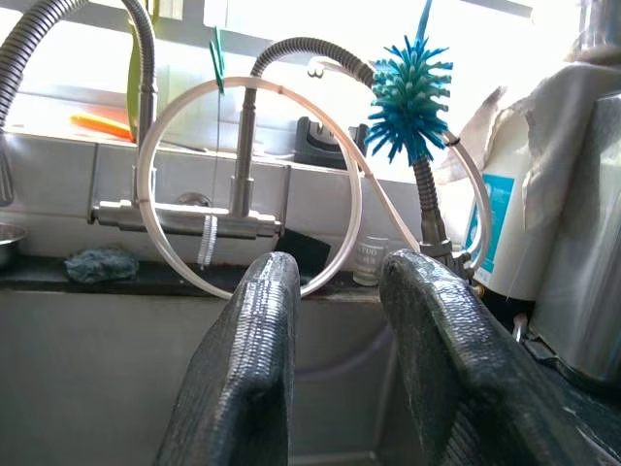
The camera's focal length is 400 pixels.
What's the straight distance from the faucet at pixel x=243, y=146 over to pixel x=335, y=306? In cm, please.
The distance separating the faucet at pixel x=243, y=146 and pixel x=335, y=306 is roughly 20.4 cm.
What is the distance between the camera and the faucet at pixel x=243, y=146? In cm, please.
From where the picture was taken, the faucet at pixel x=243, y=146 is about 39.0 cm away.
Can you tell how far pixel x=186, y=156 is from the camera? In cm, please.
The camera depth at pixel x=186, y=156 is 42.9 cm.
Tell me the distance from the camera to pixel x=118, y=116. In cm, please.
The distance from the camera to pixel x=118, y=116 comes out to 44.4 cm.
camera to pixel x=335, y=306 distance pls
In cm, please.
The distance from the camera to pixel x=335, y=306 is 44.3 cm.
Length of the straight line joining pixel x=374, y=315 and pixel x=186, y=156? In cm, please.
The direct distance between pixel x=374, y=315 and pixel x=186, y=156 works out to 28.1 cm.
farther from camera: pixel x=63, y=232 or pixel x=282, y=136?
Comparing pixel x=282, y=136 and pixel x=63, y=232, the more distant object is pixel x=282, y=136.
